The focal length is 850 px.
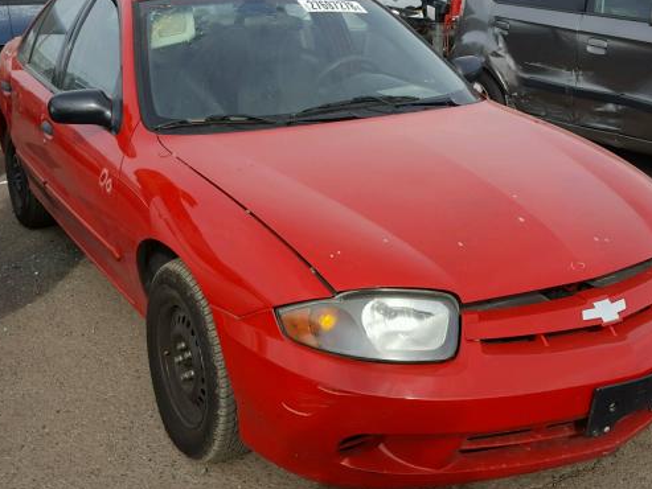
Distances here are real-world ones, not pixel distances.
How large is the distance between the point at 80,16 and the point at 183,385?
2.19 m

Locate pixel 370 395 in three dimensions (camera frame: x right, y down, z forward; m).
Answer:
(0.11, 0.38, 2.13)

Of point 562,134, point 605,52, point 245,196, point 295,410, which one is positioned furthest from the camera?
point 605,52

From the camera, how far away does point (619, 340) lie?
7.58ft

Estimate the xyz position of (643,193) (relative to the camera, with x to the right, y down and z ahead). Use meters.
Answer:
(1.11, -0.18, 2.93)

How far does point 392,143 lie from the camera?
3.07 m

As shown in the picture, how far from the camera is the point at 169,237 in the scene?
272cm

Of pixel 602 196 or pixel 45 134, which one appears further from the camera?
pixel 45 134

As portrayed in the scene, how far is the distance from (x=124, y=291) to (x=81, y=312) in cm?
73

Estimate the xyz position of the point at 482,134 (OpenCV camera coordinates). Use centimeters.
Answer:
(60, -43, 325)

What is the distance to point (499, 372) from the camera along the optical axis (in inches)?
85.8

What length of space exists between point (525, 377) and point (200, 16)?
213 cm

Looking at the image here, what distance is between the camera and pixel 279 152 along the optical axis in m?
2.95

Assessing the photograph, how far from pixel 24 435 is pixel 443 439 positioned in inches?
62.2

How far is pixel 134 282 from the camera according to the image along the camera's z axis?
3.19m

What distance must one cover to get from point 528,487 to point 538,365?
647mm

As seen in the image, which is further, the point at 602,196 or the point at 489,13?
the point at 489,13

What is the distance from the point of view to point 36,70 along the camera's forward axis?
4.51 meters

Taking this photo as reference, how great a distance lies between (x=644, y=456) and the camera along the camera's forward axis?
9.17ft

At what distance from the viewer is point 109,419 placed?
3.10 meters

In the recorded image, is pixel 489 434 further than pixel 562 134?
No

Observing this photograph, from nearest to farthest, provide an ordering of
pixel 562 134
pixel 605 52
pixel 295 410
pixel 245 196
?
pixel 295 410, pixel 245 196, pixel 562 134, pixel 605 52

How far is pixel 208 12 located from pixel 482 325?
1978 mm
